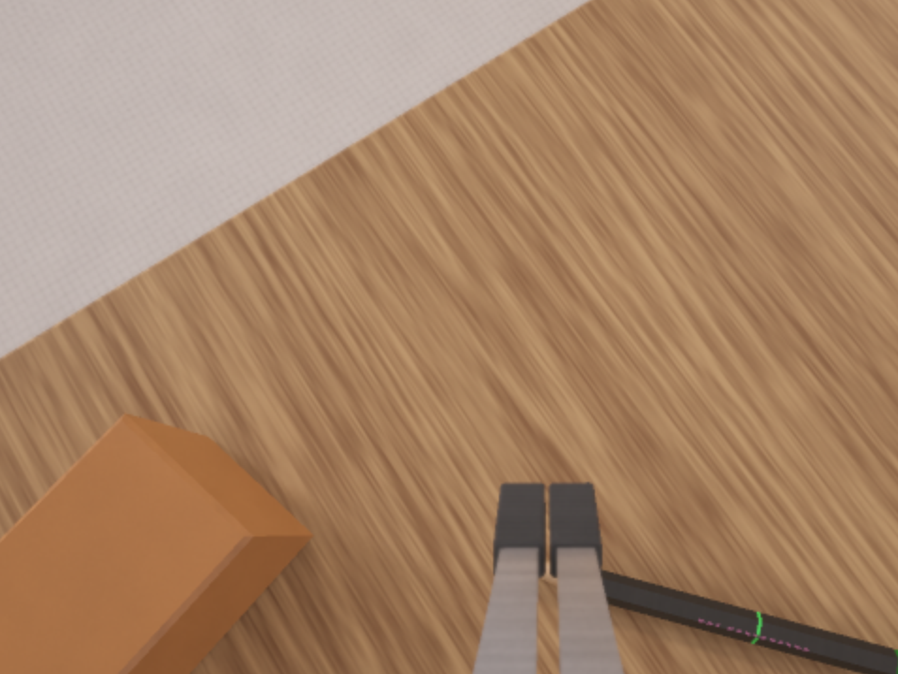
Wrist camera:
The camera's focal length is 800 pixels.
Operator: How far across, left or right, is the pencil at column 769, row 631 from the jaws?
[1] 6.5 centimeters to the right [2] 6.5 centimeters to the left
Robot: 1
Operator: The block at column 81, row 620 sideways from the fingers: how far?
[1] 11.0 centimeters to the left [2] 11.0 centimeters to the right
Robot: 1
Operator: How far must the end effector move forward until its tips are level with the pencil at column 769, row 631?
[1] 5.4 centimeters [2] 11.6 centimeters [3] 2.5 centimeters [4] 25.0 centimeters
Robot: 1
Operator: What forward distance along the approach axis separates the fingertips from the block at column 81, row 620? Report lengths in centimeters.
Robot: 1.6 centimeters
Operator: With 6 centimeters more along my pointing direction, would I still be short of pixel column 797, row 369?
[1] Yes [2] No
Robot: 1
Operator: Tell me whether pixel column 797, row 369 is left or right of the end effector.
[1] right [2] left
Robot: 1
